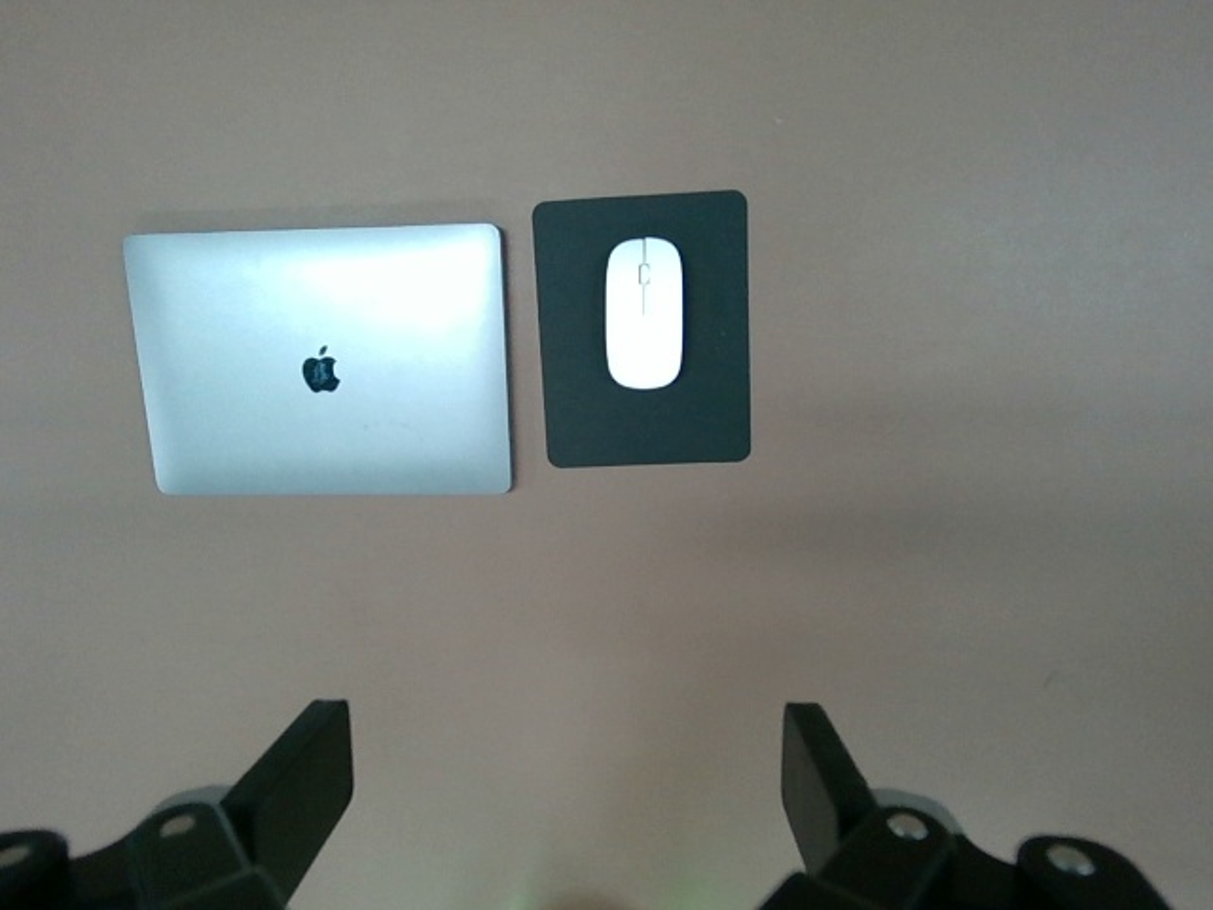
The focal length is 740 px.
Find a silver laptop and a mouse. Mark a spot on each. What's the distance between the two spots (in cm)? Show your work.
Silver laptop: pixel (317, 361), depth: about 58.7 cm
Mouse: pixel (647, 264), depth: about 56.2 cm
Gap in the image plane: about 27.2 cm
Depth gap = 58.7 - 56.2 = 2.5 cm
Total distance = sqrt(gap in the image plane^2 + depth gap^2) = sqrt(27.2^2 + 2.5^2) = 27.3 cm
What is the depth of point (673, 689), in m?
0.636
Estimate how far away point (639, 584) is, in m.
0.618
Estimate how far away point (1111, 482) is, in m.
0.582
